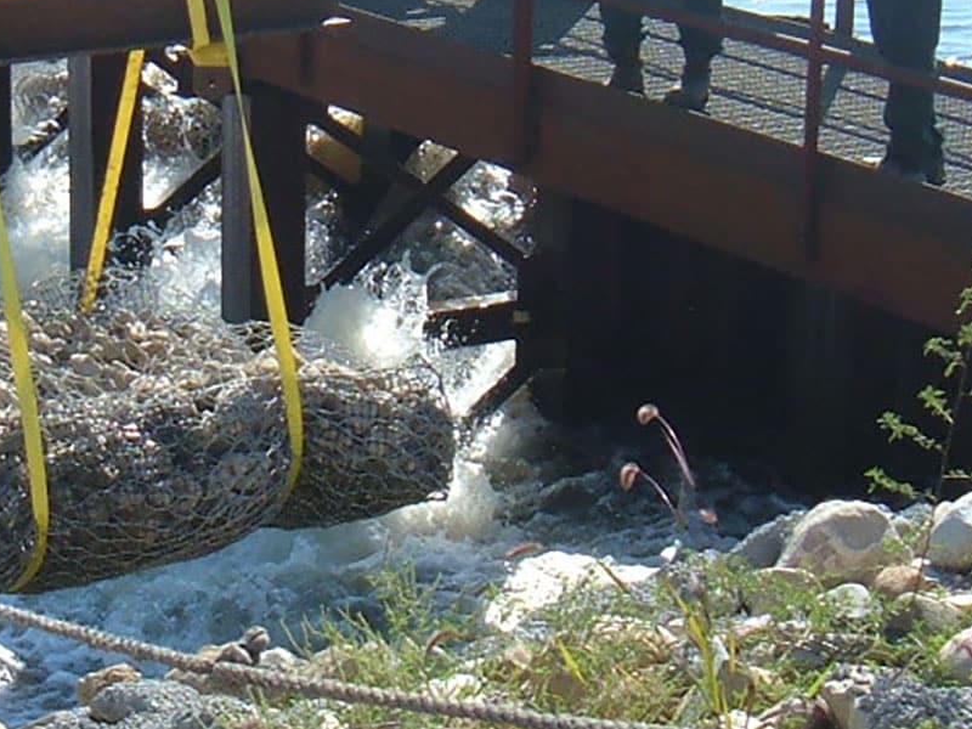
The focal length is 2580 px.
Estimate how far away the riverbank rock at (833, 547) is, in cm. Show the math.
Edges: (779, 555), (906, 556)
True size ≈ 29.6 cm
Size in pixels = √((906 - 779)² + (556 - 555)²) = 127 px
Distance = focal length × true size / size in pixels = 2580 × 29.6 / 127 = 601.3 cm
